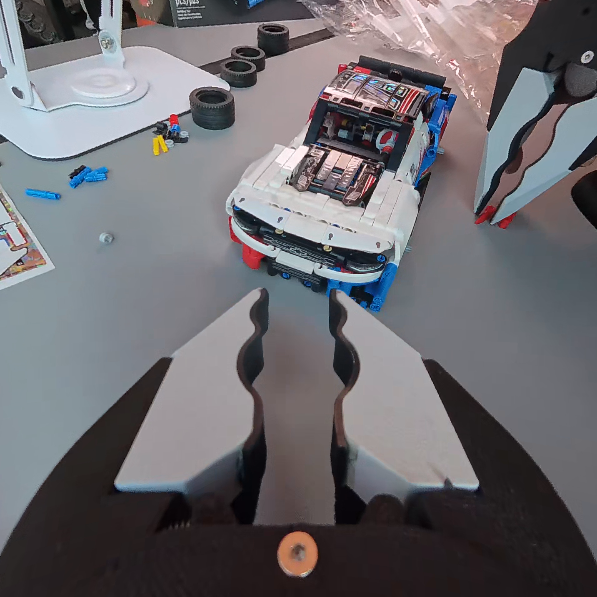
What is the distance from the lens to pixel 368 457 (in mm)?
66

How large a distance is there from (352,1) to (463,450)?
0.67 meters

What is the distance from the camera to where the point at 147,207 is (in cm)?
27.0

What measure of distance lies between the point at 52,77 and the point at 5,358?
1.119 ft

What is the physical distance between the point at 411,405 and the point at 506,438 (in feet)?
0.07

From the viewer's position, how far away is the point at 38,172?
284 millimetres

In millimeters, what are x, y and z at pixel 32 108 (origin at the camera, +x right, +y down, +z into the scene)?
(-249, -176, 332)

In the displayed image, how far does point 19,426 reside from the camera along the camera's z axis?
0.527ft

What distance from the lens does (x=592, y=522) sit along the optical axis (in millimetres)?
154

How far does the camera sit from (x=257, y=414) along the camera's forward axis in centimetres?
7.6

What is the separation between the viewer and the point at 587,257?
11.02 inches

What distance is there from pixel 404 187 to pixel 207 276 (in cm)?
14.7

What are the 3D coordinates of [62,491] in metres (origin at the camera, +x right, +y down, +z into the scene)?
(-0.043, 0.036, 0.059)

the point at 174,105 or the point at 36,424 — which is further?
the point at 174,105

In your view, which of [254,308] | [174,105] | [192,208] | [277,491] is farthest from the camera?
[174,105]

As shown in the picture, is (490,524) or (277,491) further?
(277,491)

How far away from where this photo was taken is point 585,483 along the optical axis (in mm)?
166
